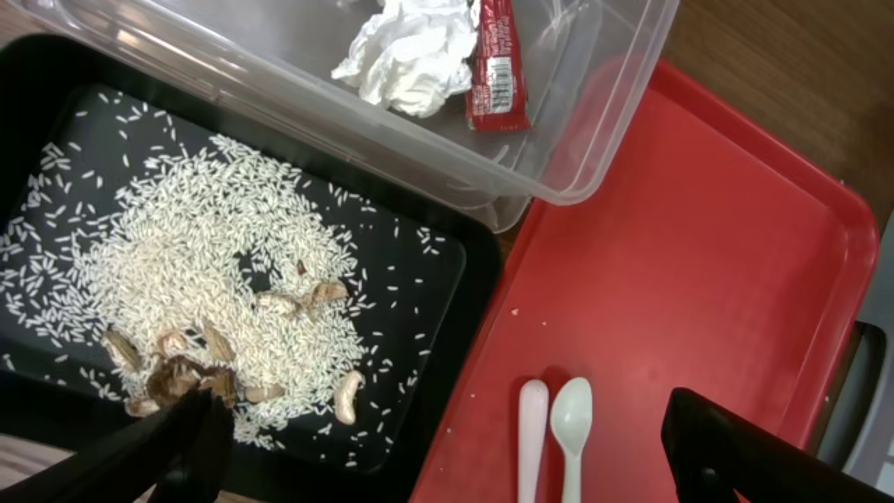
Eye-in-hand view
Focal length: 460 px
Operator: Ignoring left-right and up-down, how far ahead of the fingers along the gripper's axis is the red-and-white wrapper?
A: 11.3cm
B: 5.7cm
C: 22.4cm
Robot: C
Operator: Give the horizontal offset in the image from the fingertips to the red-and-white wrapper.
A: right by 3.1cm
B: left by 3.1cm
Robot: A
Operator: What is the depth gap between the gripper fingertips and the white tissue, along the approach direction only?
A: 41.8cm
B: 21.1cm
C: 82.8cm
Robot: B
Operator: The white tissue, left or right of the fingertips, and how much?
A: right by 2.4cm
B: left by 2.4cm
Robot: B
